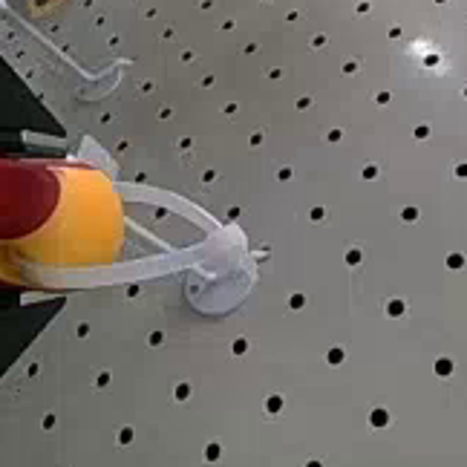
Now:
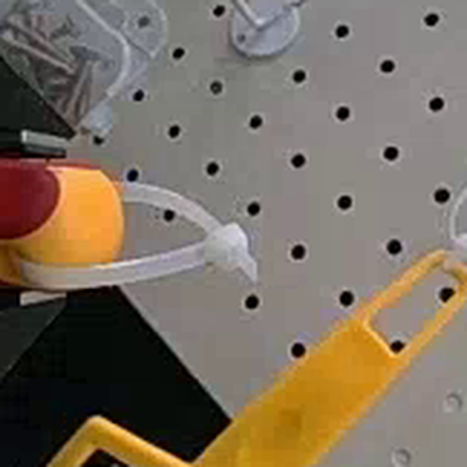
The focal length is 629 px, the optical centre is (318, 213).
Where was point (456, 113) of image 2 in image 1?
[398, 439]
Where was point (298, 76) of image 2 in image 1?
[239, 345]
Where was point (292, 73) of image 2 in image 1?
[232, 342]
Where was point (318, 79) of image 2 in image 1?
[257, 355]
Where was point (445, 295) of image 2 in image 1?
out of view
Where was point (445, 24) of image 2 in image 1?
[407, 319]
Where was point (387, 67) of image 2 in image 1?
[336, 357]
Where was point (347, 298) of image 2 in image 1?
out of view
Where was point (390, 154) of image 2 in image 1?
out of view
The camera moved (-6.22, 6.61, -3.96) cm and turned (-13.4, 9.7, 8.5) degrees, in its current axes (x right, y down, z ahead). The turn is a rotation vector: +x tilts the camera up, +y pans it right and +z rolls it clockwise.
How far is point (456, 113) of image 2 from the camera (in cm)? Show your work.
Same point in image 1: (398, 439)
Lens distortion: small
With the camera's turn undone = (398, 439) rotated by (13.4, -9.7, -8.5) degrees = (310, 276)
Parallax in y = 276 − 113 = 163 px
Pixels from centre = 276 − 213 = 63 px
Depth = (focal length × move down − pixels from centre × move ahead) ÷ parallax = (629 × 6.61 − 63 × (-3.96)) ÷ 163 = (4157.69 − (-249.48)) ÷ 163 = 4407.17 ÷ 163 = 27.0 cm
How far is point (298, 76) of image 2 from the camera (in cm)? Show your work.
Same point in image 1: (239, 345)
Lens distortion: small
With the camera's turn undone = (239, 345) rotated by (13.4, -9.7, -8.5) degrees = (141, 216)
Parallax in x = 141 − 298 = -157 px
Pixels from centre = 141 − 318 = -177 px
Depth = (focal length × move right − pixels from centre × move ahead) ÷ parallax = (629 × (-6.22) − (-177) × (-3.96)) ÷ (-157) = (-3912.38 − 700.92) ÷ (-157) = -4613.3 ÷ (-157) = 29.4 cm
